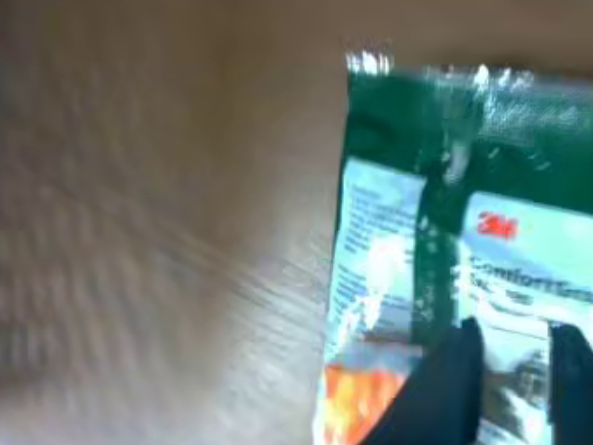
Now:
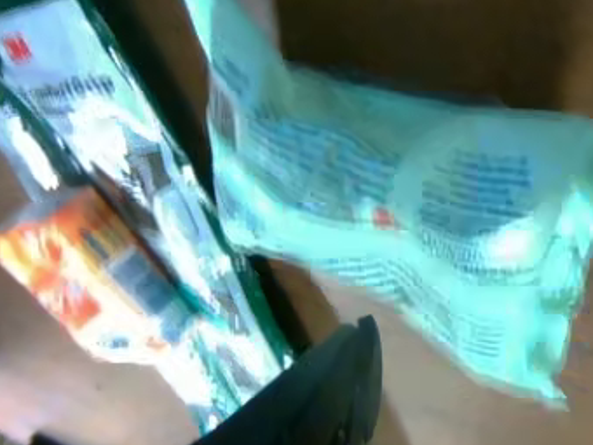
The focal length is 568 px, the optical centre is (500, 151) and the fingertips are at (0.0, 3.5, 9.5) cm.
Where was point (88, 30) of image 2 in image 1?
out of view
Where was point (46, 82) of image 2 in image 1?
[518, 269]
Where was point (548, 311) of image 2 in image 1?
out of view
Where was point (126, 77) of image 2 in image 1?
out of view
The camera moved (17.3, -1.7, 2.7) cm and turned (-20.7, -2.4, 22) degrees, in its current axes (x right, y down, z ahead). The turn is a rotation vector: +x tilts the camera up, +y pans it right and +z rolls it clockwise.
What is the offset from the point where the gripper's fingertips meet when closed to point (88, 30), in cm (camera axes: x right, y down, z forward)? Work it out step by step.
Match in image 1: out of view, so can't triangulate
Depth ≈ 17.2 cm
Right of the camera ≈ -12.7 cm
Down from the camera ≈ -3.7 cm
From the fingertips = (right, down, depth) - fingertips = (-12.7, -3.7, 17.2) - (0.0, 3.5, 9.5) = (-12.7, -7.2, 7.7) cm
If I closed now, would that point be between the fingertips? no
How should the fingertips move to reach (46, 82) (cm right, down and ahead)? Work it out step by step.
Match in image 1: (518, 269)
Lens distortion: small
Without the rotation = (518, 269) rotated by (20.7, 2.4, -22) degrees = (545, 46)
Shift in x = 545 - 46 = 499 px
Pixels from centre = 545 - 500 = 45 px
Depth = (focal length · move right - pixels from centre · move ahead) / shift = (568 · 17.3 - 45 · 2.7) / 499 = (9826.4 - 121.5) / 499 = 9704.9 / 499 = 19.4 cm
Right of the camera ≈ -15.7 cm
Down from the camera ≈ -2.4 cm
From the fingertips = (right, down, depth) - fingertips = (-15.7, -2.4, 19.4) - (0.0, 3.5, 9.5) = (-15.7, -5.9, 9.9) cm
If I closed now, would that point be between the fingertips? no
